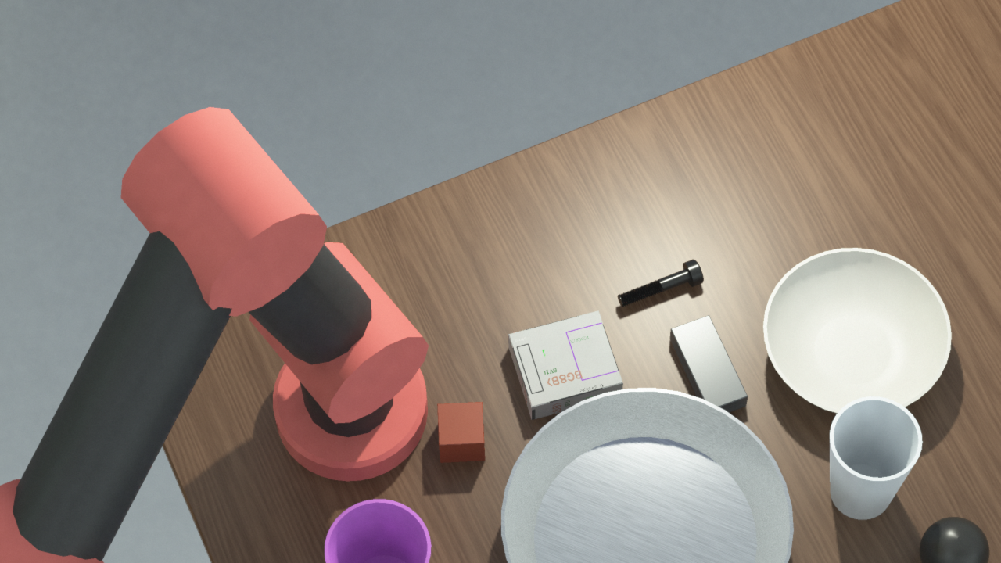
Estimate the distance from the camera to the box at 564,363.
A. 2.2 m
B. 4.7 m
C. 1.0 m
A
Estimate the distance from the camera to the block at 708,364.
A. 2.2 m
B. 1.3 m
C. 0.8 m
A
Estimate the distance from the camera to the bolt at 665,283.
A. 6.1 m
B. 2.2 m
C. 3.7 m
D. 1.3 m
B
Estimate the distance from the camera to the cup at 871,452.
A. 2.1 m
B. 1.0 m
A
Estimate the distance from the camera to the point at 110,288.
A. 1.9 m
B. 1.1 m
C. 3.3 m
C
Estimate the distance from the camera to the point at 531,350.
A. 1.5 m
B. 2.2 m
B
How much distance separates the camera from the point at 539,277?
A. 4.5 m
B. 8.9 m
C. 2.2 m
C
